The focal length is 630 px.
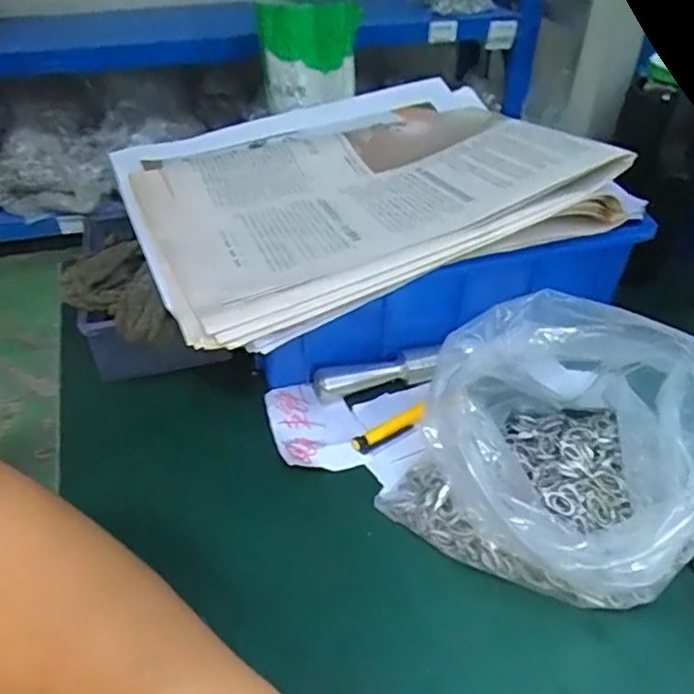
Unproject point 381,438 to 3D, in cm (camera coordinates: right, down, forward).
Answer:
(2.1, 5.7, 39.1)

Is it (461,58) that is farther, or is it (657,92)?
(461,58)

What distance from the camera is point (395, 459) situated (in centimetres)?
38.1

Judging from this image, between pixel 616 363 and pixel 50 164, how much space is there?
2382mm

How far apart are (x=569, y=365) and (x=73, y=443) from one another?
0.975ft

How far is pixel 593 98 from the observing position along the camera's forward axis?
487mm

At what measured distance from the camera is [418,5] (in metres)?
1.733

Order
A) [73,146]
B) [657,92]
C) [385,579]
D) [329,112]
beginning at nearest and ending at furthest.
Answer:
[385,579], [657,92], [329,112], [73,146]

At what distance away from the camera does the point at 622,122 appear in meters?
0.471

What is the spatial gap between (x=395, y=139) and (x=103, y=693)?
38.4 centimetres

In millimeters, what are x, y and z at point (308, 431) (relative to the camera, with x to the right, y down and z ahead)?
(-25, 53, 396)

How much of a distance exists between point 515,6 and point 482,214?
159.1cm

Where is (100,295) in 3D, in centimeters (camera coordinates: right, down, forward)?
(-15.8, -3.3, 40.3)

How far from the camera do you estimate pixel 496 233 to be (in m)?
0.362

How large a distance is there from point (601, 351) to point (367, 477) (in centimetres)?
15.1

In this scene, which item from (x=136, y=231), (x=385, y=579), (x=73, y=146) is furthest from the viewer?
(x=73, y=146)

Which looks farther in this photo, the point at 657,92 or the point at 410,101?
the point at 410,101

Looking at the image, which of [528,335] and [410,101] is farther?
[410,101]

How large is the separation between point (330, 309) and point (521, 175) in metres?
0.150

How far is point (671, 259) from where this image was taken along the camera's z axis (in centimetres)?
52.4

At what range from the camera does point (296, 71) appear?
1.419m

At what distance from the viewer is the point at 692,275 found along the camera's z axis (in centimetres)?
50.8

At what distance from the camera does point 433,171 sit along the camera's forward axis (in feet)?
1.385
